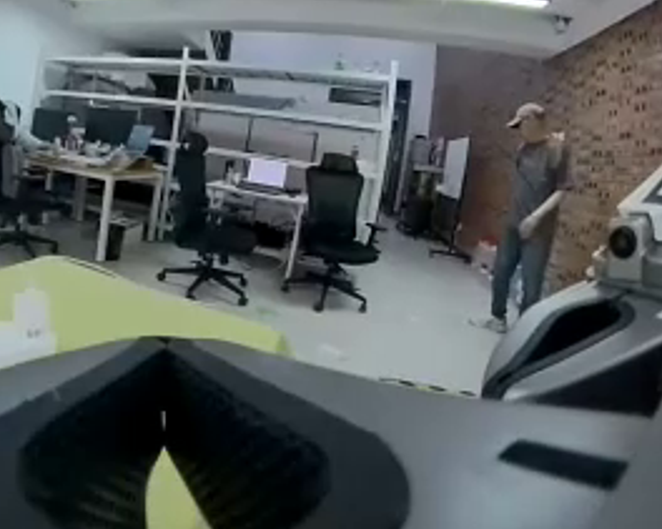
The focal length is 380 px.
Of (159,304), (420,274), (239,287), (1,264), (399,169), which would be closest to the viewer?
(159,304)

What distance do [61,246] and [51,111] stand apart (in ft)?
5.064

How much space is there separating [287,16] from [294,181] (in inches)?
68.47

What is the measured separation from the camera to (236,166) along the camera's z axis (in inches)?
131.59

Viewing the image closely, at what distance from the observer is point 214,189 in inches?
119.47

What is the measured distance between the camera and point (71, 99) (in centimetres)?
340.6

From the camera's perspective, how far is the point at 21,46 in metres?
2.593

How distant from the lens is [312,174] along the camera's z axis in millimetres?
3074

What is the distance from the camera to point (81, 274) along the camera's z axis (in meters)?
0.750

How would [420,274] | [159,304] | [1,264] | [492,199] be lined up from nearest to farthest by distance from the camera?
[159,304]
[1,264]
[420,274]
[492,199]

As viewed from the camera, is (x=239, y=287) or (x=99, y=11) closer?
(x=239, y=287)

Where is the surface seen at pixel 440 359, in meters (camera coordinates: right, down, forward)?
(0.708, 0.611, 2.672)

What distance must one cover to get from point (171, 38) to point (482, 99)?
15.255ft

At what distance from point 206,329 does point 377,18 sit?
3.802m

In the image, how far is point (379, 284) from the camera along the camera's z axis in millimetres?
3903

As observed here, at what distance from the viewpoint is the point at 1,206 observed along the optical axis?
1.849 m

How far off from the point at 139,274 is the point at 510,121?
15.779 ft

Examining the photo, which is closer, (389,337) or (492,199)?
(389,337)

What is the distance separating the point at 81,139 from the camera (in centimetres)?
283.4

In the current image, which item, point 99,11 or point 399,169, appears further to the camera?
point 399,169

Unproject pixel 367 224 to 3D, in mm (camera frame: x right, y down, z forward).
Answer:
(298, -319, 3268)

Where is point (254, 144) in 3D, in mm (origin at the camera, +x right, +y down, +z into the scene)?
(-954, -1596, 4908)

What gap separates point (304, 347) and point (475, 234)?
4017 millimetres
